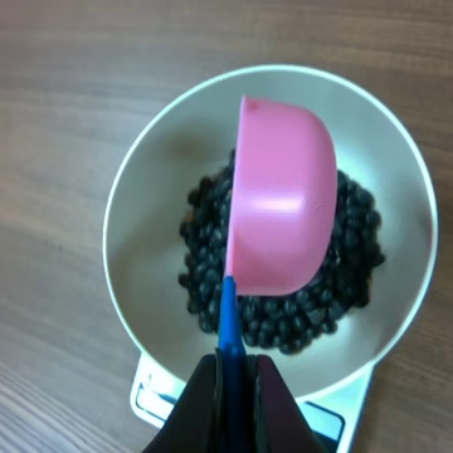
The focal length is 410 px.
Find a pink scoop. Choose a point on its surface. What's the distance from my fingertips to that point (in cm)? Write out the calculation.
Where the fingertips would meet: at (237, 375), depth ~ 9.5 cm
Pink scoop: at (286, 170), depth ~ 12.8 cm
Ahead = object depth - fingertip depth = 12.8 - 9.5 = 3.3 cm
Right of the fingertips ~ 1.5 cm
Down from the fingertips ~ -5.2 cm
Total distance = sqrt(ahead**2 + right**2 + down**2) = sqrt(3.3**2 + 1.5**2 + (-5.2)**2) = 6.3 cm
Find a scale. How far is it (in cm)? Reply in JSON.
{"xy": [331, 413], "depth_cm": 24.5}
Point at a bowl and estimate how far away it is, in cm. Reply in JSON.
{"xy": [183, 145], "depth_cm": 25.0}
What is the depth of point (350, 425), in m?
0.24
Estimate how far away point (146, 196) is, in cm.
24.6
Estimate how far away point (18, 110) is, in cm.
41.2
